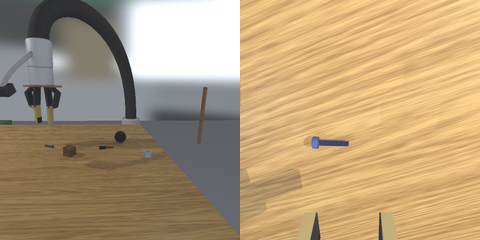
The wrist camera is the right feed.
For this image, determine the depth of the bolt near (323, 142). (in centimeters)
18.6 centimetres
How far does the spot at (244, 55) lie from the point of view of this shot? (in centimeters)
16.3 centimetres
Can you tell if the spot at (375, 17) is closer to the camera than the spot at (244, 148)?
Yes
